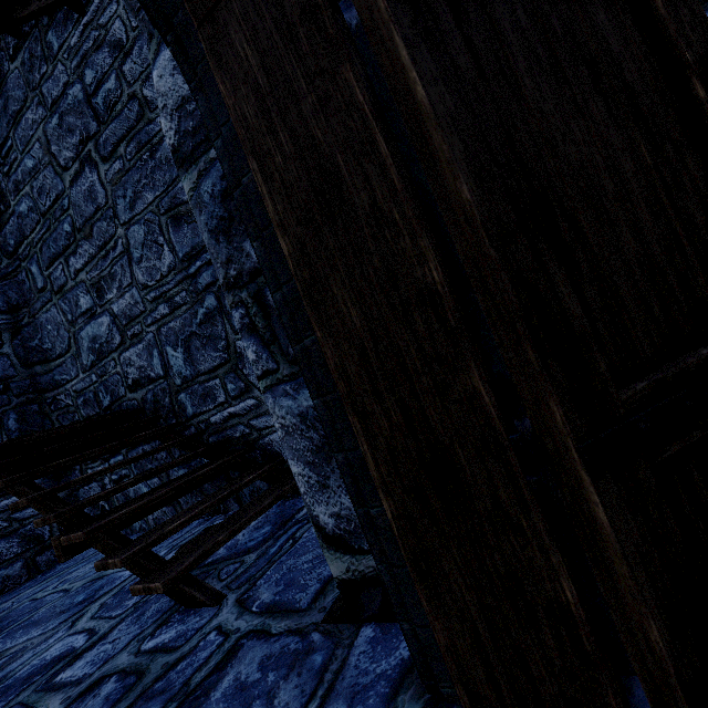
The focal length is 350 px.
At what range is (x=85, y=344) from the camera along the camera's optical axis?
517 centimetres

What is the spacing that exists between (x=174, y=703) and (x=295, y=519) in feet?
5.41

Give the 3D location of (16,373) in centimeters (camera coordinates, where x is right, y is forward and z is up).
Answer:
(-535, 561, -31)

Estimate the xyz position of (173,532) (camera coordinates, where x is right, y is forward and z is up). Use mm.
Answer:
(-1324, 2592, -1308)

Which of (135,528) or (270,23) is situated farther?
(135,528)

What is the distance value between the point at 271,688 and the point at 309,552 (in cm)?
102

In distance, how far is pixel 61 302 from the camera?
5312 millimetres

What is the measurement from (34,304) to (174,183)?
3.66 m

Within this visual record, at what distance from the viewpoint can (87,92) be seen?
4.46 meters

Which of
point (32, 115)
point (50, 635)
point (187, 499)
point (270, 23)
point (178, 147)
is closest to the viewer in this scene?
point (270, 23)

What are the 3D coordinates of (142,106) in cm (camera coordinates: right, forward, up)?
(-244, 408, 285)

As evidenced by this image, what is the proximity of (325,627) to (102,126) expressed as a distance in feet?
19.1

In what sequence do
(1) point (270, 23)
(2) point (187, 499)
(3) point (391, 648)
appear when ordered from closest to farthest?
1. (1) point (270, 23)
2. (3) point (391, 648)
3. (2) point (187, 499)

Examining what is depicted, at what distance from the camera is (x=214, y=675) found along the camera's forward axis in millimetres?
1540

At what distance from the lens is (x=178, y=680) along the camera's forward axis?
5.24ft

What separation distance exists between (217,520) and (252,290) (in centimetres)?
350

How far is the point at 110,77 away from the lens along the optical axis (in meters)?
4.26

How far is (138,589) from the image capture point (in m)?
2.21

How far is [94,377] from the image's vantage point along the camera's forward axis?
517cm

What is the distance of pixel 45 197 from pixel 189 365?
11.8ft

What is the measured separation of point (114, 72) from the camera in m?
4.21

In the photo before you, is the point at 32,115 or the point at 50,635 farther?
the point at 32,115

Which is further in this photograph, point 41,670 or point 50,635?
point 50,635
